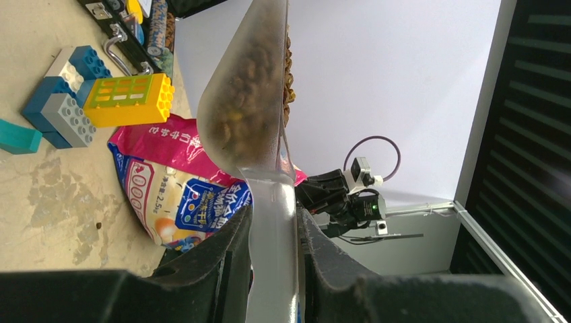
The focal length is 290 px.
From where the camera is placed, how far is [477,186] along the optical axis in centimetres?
281.8

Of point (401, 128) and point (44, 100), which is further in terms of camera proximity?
point (401, 128)

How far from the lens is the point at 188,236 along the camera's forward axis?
19.67 inches

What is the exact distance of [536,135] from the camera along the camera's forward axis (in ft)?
7.42

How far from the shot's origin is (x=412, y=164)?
1.05 metres

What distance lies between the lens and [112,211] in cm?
47.1

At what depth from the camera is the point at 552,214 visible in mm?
2111

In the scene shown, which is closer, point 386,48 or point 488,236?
point 386,48

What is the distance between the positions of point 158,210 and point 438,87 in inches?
34.66

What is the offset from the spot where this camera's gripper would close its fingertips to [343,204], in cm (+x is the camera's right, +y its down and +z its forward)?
(12.1, 6.1, 46.9)

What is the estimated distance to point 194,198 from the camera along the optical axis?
494 millimetres

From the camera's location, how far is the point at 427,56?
2.858ft

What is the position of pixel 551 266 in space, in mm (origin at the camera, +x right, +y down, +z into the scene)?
(1924, 757, 2110)

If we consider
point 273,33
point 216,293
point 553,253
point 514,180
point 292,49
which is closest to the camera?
point 216,293

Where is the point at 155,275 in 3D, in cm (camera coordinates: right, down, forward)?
(-3.2, 2.7, 6.9)

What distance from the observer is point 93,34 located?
46.1cm

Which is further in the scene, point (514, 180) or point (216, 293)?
point (514, 180)

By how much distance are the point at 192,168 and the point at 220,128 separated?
15.83 inches

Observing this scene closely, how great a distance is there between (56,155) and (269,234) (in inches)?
15.01

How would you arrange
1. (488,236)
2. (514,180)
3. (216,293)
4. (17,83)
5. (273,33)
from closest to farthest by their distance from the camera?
(216,293) → (273,33) → (17,83) → (488,236) → (514,180)

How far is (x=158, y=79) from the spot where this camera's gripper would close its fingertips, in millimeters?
328

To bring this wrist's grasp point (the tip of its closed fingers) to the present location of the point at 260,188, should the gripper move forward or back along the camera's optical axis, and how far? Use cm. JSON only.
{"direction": "back", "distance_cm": 1.8}

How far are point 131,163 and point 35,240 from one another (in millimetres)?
183

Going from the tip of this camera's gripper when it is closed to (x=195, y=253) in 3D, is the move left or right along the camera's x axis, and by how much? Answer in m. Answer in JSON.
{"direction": "left", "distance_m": 0.021}

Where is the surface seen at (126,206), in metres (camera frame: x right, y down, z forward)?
(-0.293, 0.075, 0.514)

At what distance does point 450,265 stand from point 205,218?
12.019ft

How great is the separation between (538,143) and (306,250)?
2.91 metres
